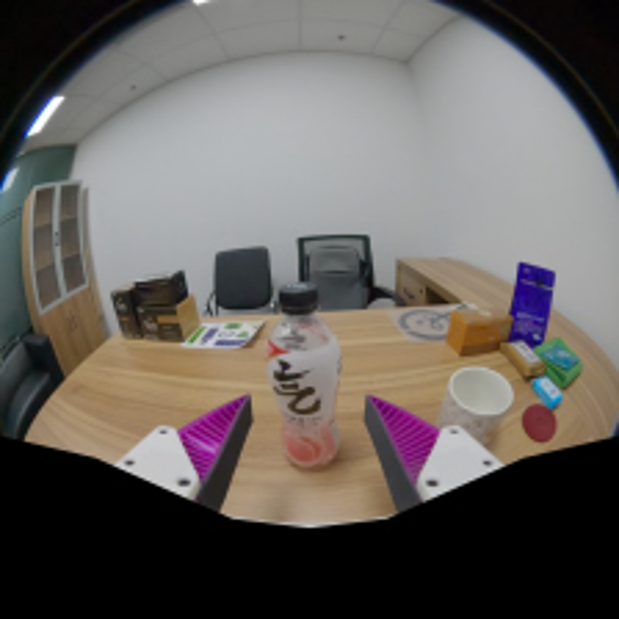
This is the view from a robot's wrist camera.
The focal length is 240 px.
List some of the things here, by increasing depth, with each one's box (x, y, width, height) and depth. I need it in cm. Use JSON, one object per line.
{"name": "plastic beverage bottle", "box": [265, 282, 75, 188], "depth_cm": 17.8}
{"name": "white mug", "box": [437, 368, 77, 77], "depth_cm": 25.4}
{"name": "orange-brown box", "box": [445, 310, 69, 46], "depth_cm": 39.8}
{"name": "black and brown box", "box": [111, 285, 30, 55], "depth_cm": 51.4}
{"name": "black and brown box", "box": [138, 296, 61, 47], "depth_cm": 52.4}
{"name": "wooden cabinet", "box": [395, 260, 66, 47], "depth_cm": 113.7}
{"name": "black office chair", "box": [298, 235, 108, 75], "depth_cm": 121.5}
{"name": "black office chair", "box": [204, 246, 72, 69], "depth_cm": 146.6}

